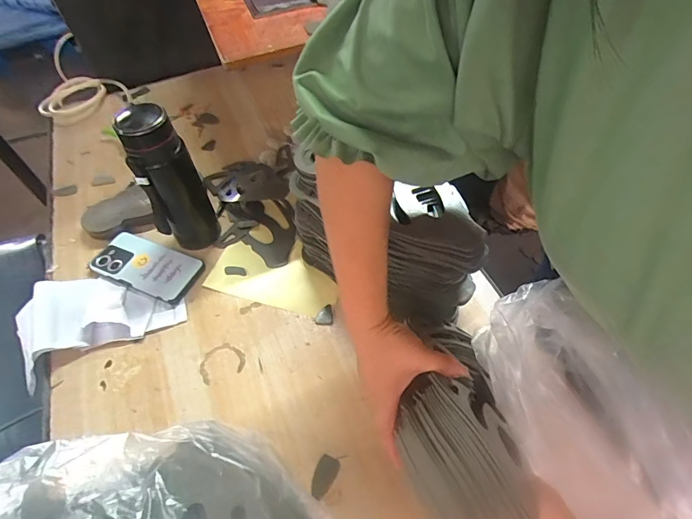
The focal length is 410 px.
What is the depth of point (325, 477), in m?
0.448
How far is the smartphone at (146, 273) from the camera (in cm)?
62.9
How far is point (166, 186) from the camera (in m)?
0.553
